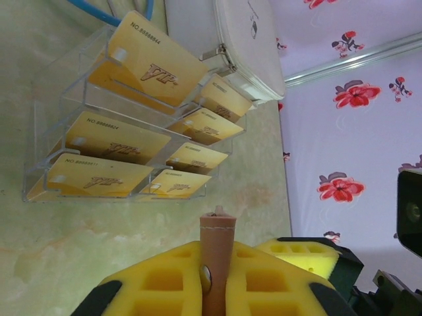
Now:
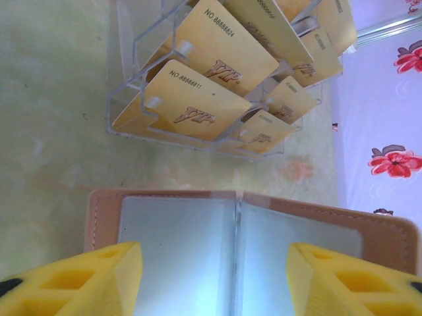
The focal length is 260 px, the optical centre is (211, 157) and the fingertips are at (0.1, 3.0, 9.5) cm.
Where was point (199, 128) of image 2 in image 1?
[110, 188]
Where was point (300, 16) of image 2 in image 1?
[185, 101]
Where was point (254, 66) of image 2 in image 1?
[148, 142]
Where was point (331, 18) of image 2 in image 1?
[217, 96]
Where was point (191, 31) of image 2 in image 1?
[80, 131]
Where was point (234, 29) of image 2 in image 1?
[117, 124]
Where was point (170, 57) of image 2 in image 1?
[62, 152]
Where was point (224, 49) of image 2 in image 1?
[114, 136]
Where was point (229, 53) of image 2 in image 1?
[119, 138]
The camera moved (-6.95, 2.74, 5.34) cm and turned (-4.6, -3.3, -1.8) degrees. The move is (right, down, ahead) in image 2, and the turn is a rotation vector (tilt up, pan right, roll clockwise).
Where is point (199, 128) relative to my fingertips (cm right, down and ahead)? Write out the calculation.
In image 1: (110, 188)
Lens distortion: small
Corrected for the turn = (110, 188) rotated by (4.6, 3.3, 1.8) degrees = (127, 164)
Shift in x = 127 - 199 = -72 px
Pixels from centre = 127 - 211 = -84 px
Depth = (focal length × move right - pixels from centre × move ahead) / shift = (260 × (-6.95) - (-84) × 5.34) / (-72) = (-1807 - (-448.56)) / (-72) = -1358.44 / (-72) = 18.9 cm
Right of the camera = (x - centre x) × depth / focal length = (199 - 211) × 18.9 / 260 = -0.9 cm
Down from the camera = (y - centre y) × depth / focal length = (128 - 157) × 18.9 / 260 = -2.1 cm
From the fingertips = (right, down, depth) - fingertips = (-0.9, -2.1, 18.9) - (0.1, 3.0, 9.5) = (-1.0, -5.1, 9.4) cm
If I closed now, would that point be between the fingertips? no
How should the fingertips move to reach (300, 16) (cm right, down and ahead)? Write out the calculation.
In image 1: (185, 101)
Lens distortion: small
Corrected for the turn = (185, 101) rotated by (4.6, 3.3, 1.8) degrees = (202, 78)
Shift in x = 202 - 300 = -98 px
Pixels from centre = 202 - 211 = -9 px
Depth = (focal length × move right - pixels from centre × move ahead) / shift = (260 × (-6.95) - (-9) × 5.34) / (-98) = (-1807 - (-48.06)) / (-98) = -1758.94 / (-98) = 17.9 cm
Right of the camera ≈ 6.3 cm
Down from the camera ≈ -9.8 cm
From the fingertips = (right, down, depth) - fingertips = (6.3, -9.8, 17.9) - (0.1, 3.0, 9.5) = (6.2, -12.8, 8.4) cm
If I closed now, would that point be between the fingertips? no
